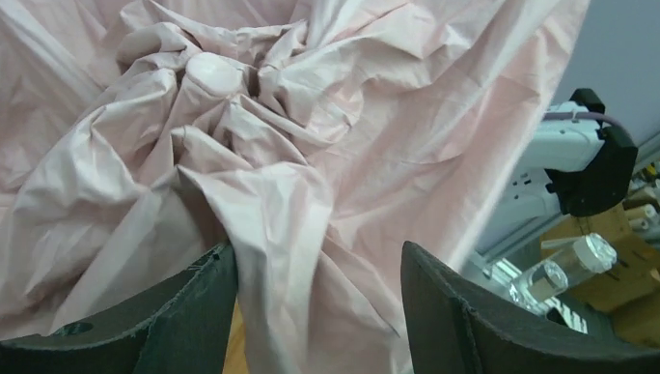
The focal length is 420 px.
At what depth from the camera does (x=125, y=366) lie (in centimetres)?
6.1

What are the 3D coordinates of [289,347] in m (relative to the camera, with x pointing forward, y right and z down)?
(0.136, -0.013, 0.053)

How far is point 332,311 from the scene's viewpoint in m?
0.153

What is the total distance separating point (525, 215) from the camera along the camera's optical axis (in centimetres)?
52.0

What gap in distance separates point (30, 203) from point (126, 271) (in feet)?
0.144

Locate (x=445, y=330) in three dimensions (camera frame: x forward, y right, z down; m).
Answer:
(0.094, 0.026, 0.033)

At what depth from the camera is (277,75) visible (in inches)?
6.88

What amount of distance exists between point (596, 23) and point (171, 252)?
28.11 inches

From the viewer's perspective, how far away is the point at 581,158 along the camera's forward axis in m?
0.442

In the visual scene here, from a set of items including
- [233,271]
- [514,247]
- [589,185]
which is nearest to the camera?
[233,271]

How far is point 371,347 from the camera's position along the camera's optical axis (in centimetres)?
15.1

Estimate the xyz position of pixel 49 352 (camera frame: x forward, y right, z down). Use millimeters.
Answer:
(44, -30, 18)

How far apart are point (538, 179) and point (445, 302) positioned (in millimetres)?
452

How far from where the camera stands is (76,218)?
0.147 meters

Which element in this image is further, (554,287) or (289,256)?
(554,287)

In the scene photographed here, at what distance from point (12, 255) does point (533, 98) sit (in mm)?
238

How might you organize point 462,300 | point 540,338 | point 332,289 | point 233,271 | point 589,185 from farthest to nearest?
point 589,185, point 332,289, point 233,271, point 462,300, point 540,338

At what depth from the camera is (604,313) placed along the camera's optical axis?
276.5 centimetres

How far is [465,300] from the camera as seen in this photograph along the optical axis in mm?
91

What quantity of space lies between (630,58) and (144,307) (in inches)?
30.43

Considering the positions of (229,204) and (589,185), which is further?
(589,185)

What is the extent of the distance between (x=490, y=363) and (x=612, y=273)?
293.9 centimetres

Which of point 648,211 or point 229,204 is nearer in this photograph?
point 229,204
